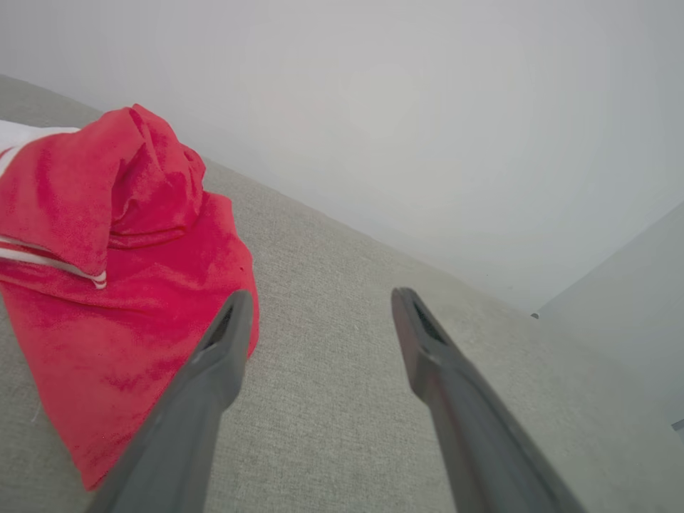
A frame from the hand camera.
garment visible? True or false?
true
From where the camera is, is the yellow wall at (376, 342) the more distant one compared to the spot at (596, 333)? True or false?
I can't see the yellow wall here.
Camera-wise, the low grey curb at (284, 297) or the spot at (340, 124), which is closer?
I can't spot any low grey curb.
